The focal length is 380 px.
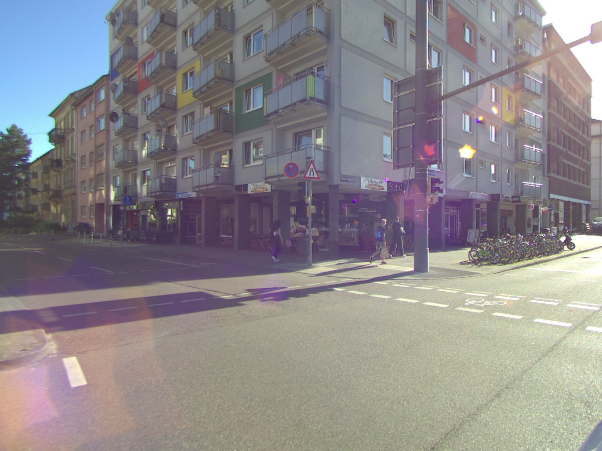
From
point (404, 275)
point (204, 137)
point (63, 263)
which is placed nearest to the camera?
point (404, 275)

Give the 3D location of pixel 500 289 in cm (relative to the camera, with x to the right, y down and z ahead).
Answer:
(483, 149, 909)

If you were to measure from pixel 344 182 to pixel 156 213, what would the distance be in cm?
1884

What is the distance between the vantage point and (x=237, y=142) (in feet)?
69.3

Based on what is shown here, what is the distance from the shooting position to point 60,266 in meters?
14.5

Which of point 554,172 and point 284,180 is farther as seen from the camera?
point 554,172

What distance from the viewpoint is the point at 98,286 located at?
9924 millimetres

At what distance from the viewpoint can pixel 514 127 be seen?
29514mm

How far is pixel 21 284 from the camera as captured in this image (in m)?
10.0

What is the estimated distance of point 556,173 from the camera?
37539mm

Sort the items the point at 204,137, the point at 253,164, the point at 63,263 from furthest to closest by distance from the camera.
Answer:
the point at 204,137, the point at 253,164, the point at 63,263

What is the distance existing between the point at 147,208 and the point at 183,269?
1980cm

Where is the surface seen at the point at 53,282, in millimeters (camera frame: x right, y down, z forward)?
(-6579, 1452, 10488)

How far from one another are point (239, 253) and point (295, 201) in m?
5.15

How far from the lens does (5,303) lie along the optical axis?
7.58 metres

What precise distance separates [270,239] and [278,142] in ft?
16.8

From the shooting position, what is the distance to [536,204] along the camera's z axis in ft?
105

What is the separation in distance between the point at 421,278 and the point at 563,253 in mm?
13328

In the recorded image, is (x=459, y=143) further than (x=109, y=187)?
No

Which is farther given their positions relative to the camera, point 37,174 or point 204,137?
point 37,174

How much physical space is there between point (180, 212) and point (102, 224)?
19206 millimetres

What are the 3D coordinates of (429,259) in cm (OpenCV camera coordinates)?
(535, 138, 1578)

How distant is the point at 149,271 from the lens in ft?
42.9
